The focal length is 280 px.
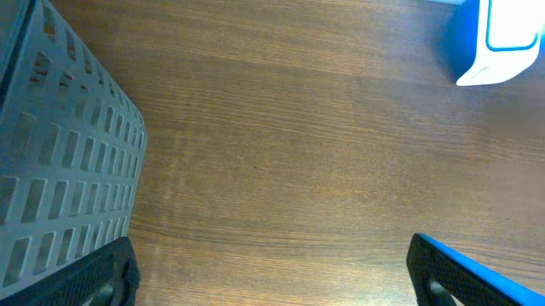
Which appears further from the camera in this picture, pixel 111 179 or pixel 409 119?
pixel 409 119

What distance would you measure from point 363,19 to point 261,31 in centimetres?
16.6

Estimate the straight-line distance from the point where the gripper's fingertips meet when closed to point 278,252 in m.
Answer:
0.30

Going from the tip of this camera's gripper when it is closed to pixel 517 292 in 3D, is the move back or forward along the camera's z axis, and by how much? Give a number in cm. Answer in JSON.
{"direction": "back", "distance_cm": 3.6}

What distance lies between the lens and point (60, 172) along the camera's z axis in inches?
7.91

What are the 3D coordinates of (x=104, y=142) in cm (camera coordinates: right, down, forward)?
(-16.2, -1.1, 26.2)

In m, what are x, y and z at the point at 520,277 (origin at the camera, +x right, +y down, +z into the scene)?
(0.346, 0.174, 0.384)

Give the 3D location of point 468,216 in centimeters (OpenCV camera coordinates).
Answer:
(28.3, 9.1, 39.7)

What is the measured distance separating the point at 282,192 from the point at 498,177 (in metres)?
0.33

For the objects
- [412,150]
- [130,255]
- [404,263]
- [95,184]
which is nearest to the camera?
[130,255]

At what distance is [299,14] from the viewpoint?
444 millimetres

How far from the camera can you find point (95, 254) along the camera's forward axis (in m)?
0.08

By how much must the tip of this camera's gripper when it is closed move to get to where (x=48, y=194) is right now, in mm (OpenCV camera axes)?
(-157, -5, 96)

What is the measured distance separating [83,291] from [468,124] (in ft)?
1.65

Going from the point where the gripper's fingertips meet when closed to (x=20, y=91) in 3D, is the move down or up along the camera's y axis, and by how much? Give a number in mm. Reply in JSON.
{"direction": "up", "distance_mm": 69}

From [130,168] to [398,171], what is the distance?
0.37 meters

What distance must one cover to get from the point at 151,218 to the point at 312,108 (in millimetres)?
280

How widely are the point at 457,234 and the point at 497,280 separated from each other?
0.40 m

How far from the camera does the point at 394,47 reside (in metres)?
0.44

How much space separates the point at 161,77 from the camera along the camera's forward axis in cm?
41.8

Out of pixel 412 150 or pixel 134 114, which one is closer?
pixel 134 114

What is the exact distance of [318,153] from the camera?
406 mm

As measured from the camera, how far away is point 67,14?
432 mm

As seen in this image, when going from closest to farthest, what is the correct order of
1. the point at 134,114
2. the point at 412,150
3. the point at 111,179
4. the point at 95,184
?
the point at 95,184, the point at 111,179, the point at 134,114, the point at 412,150

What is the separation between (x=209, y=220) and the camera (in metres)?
0.38

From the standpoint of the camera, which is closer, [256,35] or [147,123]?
[147,123]

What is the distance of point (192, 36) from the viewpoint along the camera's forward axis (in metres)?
0.43
